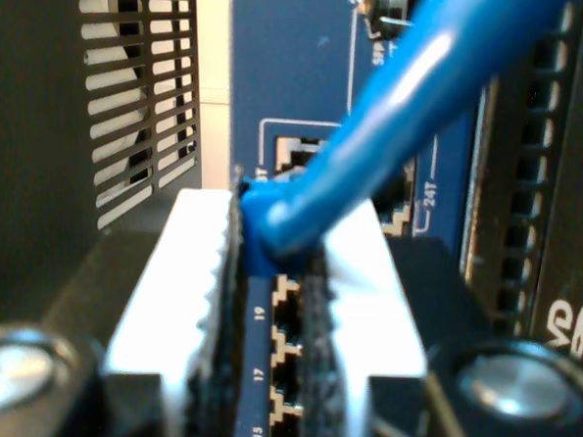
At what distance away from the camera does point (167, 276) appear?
8.1 cm

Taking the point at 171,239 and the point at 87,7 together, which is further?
the point at 87,7

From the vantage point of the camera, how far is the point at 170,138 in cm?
46.7

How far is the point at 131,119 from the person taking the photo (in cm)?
39.5

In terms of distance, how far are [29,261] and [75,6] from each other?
13.9 centimetres

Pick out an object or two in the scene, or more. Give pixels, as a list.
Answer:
- small blue plug [264, 236]
- bright blue cable [412, 86]

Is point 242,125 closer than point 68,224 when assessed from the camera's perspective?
Yes

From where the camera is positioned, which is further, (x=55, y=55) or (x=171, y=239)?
(x=55, y=55)

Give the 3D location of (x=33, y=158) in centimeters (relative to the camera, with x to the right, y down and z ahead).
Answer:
(-13.2, -3.1, 30.8)

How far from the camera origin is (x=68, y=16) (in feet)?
1.049

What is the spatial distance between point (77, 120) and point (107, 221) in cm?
7.3

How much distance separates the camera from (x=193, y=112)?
20.04 inches

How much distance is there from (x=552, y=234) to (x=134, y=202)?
1.155 feet

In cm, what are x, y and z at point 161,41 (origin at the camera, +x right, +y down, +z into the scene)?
(-9.4, -12.7, 43.1)

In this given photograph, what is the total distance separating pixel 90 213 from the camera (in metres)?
0.362

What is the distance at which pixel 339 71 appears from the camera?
0.360 ft

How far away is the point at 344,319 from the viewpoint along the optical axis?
2.89 inches
